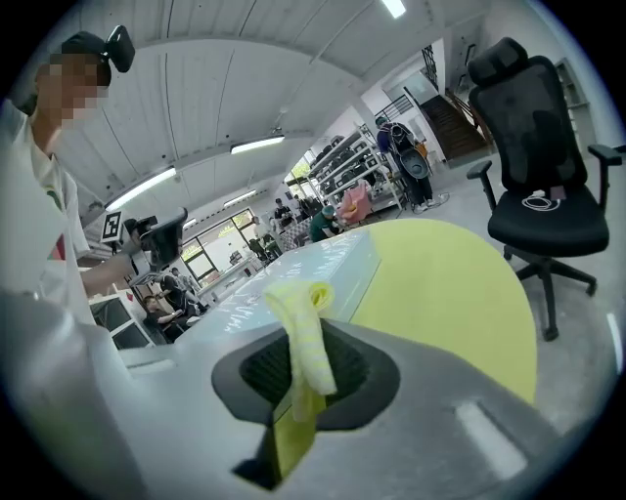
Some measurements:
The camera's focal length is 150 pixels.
- range to pixel (221, 220) (feet): 15.9
- farthest of pixel (214, 148) and pixel (210, 220): pixel (210, 220)
- pixel (408, 156) z-depth (feet): 5.6
- more distant: pixel (348, 160) or pixel (261, 197): pixel (261, 197)
- depth of pixel (205, 130) (feet): 5.5
- pixel (348, 160)–pixel (205, 130) distance (feet): 9.0
